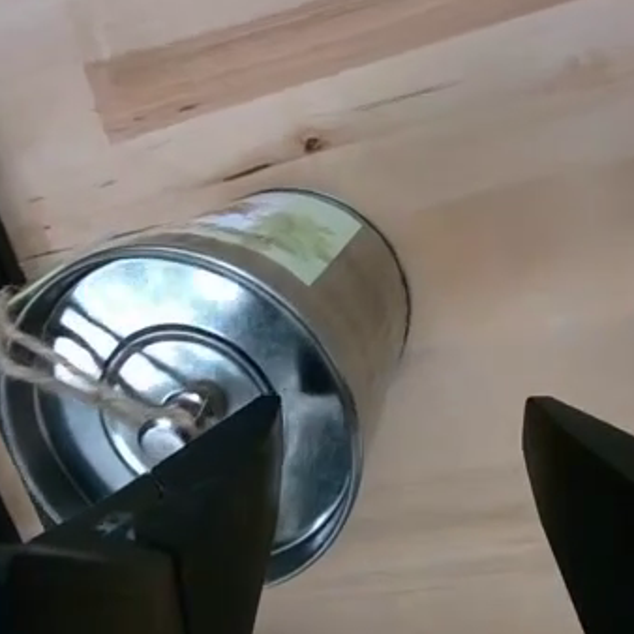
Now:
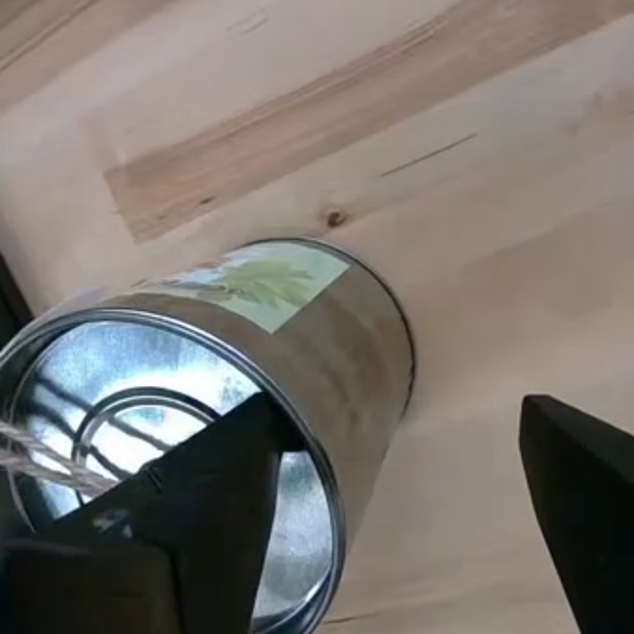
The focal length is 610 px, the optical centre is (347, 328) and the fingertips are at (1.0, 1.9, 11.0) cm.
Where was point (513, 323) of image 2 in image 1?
[480, 267]
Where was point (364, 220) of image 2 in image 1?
[342, 149]
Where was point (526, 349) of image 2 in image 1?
[488, 290]
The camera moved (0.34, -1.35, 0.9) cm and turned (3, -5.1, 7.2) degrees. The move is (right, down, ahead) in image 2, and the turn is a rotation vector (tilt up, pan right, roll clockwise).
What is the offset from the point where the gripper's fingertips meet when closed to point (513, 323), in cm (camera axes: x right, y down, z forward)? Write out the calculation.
In image 1: (480, 267)
Lens distortion: small
Without the rotation = (480, 267) rotated by (-3, 5.1, -7.2) degrees = (530, 278)
Disparity in y = 278 − 323 = -45 px
Pixels from centre = 278 − 328 = -50 px
Depth = (focal length × move down − pixels from centre × move ahead) ÷ disparity = (610 × (-1.35) − (-50) × 0.9) ÷ (-45) = (-823.5 − (-45)) ÷ (-45) = -778.5 ÷ (-45) = 17.3 cm
Right of the camera = (x − centre x) × depth ÷ focal length = (513 − 347) × 17.3 ÷ 610 = 4.7 cm
Down from the camera = (y − centre y) × depth ÷ focal length = (323 − 328) × 17.3 ÷ 610 = -0.1 cm
From the fingertips = (right, down, depth) − fingertips = (4.7, -0.1, 17.3) − (1.0, 1.9, 11.0) = (3.7, -2.0, 6.3) cm
If I closed now, would that point be between the fingertips? no
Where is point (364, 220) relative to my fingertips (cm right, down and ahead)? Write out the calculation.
In image 1: (342, 149)
Lens distortion: small
Without the rotation = (342, 149) rotated by (-3, 5.1, -7.2) degrees = (376, 181)
Disparity in y = 181 − 220 = -39 px
Pixels from centre = 181 − 328 = -147 px
Depth = (focal length × move down − pixels from centre × move ahead) ÷ disparity = (610 × (-1.35) − (-147) × 0.9) ÷ (-39) = (-823.5 − (-132.3)) ÷ (-39) = -691.2 ÷ (-39) = 17.7 cm
Right of the camera = (x − centre x) × depth ÷ focal length = (364 − 347) × 17.7 ÷ 610 = 0.5 cm
Down from the camera = (y − centre y) × depth ÷ focal length = (220 − 328) × 17.7 ÷ 610 = -3.1 cm
From the fingertips = (right, down, depth) − fingertips = (0.5, -3.1, 17.7) − (1.0, 1.9, 11.0) = (-0.5, -5.0, 6.7) cm
If I closed now, would that point be between the fingertips? no
